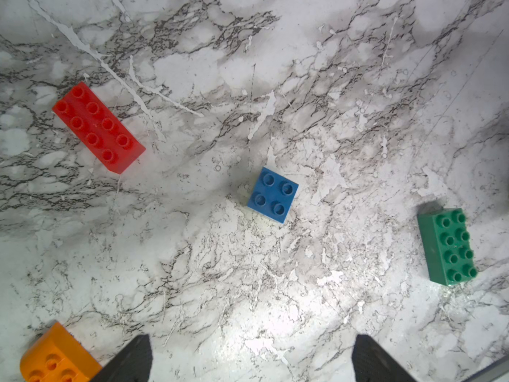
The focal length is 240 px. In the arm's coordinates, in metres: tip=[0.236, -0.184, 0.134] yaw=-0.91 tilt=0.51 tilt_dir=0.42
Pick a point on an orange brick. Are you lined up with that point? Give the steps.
Orange brick: pixel (57, 365)
Where the gripper would land: (229, 273)
Error right in the image ≈ -0.131 m
Error up in the image ≈ -0.056 m
Image right, in the arm's axes = (cos(yaw), sin(yaw)) = (cos(-0.91), sin(-0.91)) = (0.614, -0.790)
Image up, in the arm's axes = (-sin(yaw), cos(yaw)) = (0.790, 0.614)
Move = error right * image right + error up * image up = -0.131 * (0.614, -0.790) + (-0.056) * (0.790, 0.614) = (-0.125, 0.069) m
Target = tip + move = (0.236, -0.184) + (-0.125, 0.069) = (0.111, -0.115) m
Length of the move = sqrt((-0.125)^2 + 0.069^2) = 0.143 m
Lined up (within 0.02 m)? 0.143 >= 0.02, so no
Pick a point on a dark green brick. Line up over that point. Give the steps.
Dark green brick: pixel (442, 226)
Where the gripper would land: (229, 273)
Error right in the image ≈ 0.187 m
Error up in the image ≈ 0.038 m
Image right, in the arm's axes = (cos(yaw), sin(yaw)) = (cos(-0.91), sin(-0.91)) = (0.614, -0.790)
Image up, in the arm's axes = (-sin(yaw), cos(yaw)) = (0.790, 0.614)
Move = error right * image right + error up * image up = 0.187 * (0.614, -0.790) + 0.038 * (0.790, 0.614) = (0.145, -0.124) m
Target = tip + move = (0.236, -0.184) + (0.145, -0.124) = (0.381, -0.308) m
Length of the move = sqrt(0.145^2 + (-0.124)^2) = 0.191 m
Lined up before moving (within 0.02 m)? 0.191 >= 0.02, so no
